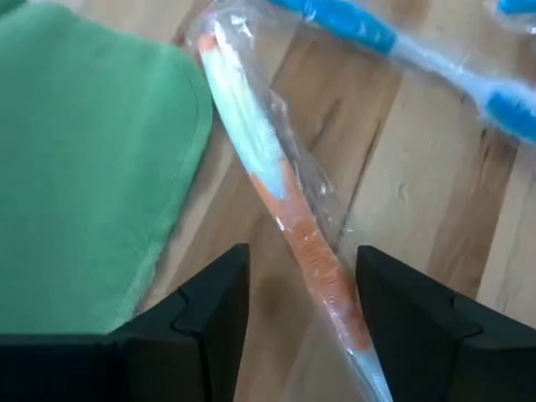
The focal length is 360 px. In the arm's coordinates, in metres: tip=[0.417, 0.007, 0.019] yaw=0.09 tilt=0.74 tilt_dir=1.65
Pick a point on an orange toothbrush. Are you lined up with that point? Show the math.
Orange toothbrush: pixel (289, 212)
Where the gripper would land if it went straight down: (301, 272)
Gap right in the picture ~ -0.003 m
Gap up in the picture ~ 0.018 m
Picture right, in the arm's axes = (cos(yaw), sin(yaw)) = (cos(0.09), sin(0.09)) = (0.996, 0.090)
Picture up, in the arm's axes = (-sin(yaw), cos(yaw)) = (-0.090, 0.996)
Move = gap right * picture right + gap up * picture up = -0.003 * (0.996, 0.090) + 0.018 * (-0.090, 0.996) = (-0.005, 0.018) m
Goal = tip + move = (0.417, 0.007) + (-0.005, 0.018) = (0.412, 0.025) m
Distance to move = sqrt((-0.005)**2 + 0.018**2) = 0.019 m
Lined up (within 0.02 m)? 0.019 < 0.02, so yes
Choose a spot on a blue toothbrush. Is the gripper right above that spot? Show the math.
Blue toothbrush: pixel (434, 56)
Where the gripper would land if it went straight down: (301, 272)
Gap right in the picture ~ 0.056 m
Gap up in the picture ~ 0.082 m
Picture right, in the arm's axes = (cos(yaw), sin(yaw)) = (cos(0.09), sin(0.09)) = (0.996, 0.090)
Picture up, in the arm's axes = (-sin(yaw), cos(yaw)) = (-0.090, 0.996)
Move = gap right * picture right + gap up * picture up = 0.056 * (0.996, 0.090) + 0.082 * (-0.090, 0.996) = (0.048, 0.087) m
Goal = tip + move = (0.417, 0.007) + (0.048, 0.087) = (0.465, 0.094) m
Distance to move = sqrt(0.048**2 + 0.087**2) = 0.099 m
Lined up (within 0.02 m)? 0.099 >= 0.02, so no
